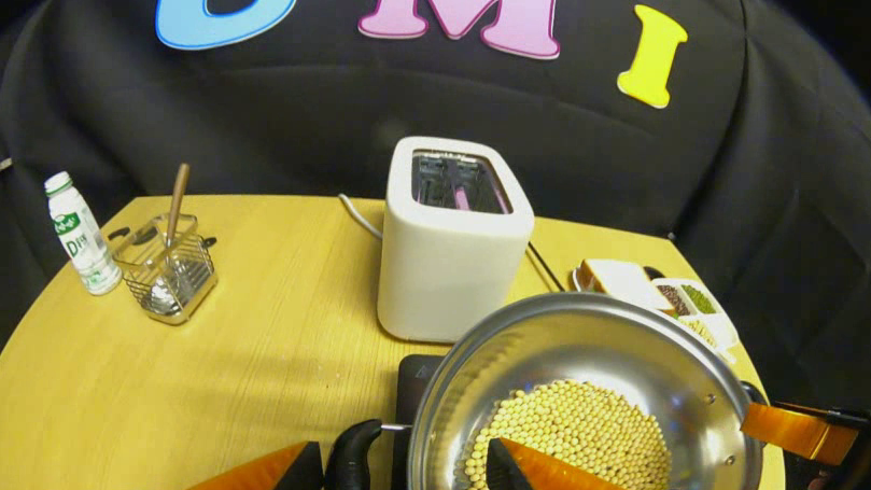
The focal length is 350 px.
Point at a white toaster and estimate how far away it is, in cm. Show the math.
Position in the image: (460, 215)
Endpoints: (383, 234), (524, 249)
Apparent span = √((524 - 383)² + (249 - 234)²) = 142 px
Real span ≈ 11.2 cm
Distance from the camera = focal length · real span / apparent span = 350 · 11.2 / 142 = 27.6 cm
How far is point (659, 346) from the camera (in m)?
0.231
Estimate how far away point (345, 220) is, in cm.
53.8
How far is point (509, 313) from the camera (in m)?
0.214
